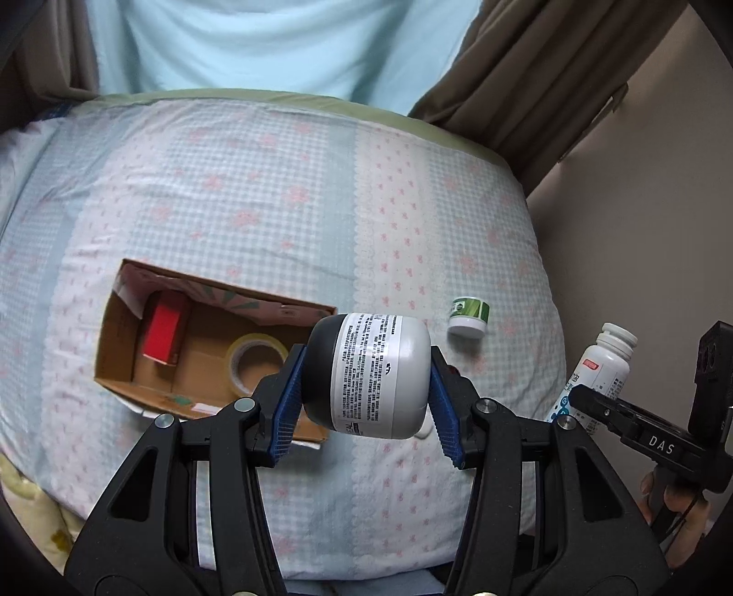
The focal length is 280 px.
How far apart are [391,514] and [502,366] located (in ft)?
1.142

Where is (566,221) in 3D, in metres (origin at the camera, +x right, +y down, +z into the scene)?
(0.649, -0.190, 0.727)

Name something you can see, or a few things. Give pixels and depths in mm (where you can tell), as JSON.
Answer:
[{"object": "red carton", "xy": [161, 333], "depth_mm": 314}, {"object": "small green-and-white jar", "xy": [468, 317], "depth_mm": 450}, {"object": "checked bedspread", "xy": [275, 193], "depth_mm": 495}, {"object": "black lid", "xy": [322, 372], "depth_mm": 96}, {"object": "wall", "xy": [642, 229]}, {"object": "open cardboard box", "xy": [115, 339]}]

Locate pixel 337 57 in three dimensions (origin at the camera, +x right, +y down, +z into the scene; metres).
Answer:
(-0.091, -0.713, 0.688)

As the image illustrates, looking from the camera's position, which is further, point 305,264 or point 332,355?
point 305,264

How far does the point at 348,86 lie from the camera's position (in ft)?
2.666

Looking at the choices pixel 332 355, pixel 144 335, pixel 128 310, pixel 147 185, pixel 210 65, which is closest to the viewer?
pixel 332 355

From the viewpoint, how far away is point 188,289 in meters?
0.341

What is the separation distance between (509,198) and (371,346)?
76.1 centimetres

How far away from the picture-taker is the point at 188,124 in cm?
49.3

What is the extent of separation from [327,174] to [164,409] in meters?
0.500

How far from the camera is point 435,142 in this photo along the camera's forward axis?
68.0 cm

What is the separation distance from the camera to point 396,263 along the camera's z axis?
513 mm

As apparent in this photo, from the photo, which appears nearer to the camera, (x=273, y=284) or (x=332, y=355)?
(x=332, y=355)

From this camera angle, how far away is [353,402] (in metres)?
0.091

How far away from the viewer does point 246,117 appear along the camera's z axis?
0.540 meters

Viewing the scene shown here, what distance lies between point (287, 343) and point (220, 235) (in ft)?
0.720

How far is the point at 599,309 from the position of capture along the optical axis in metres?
0.584
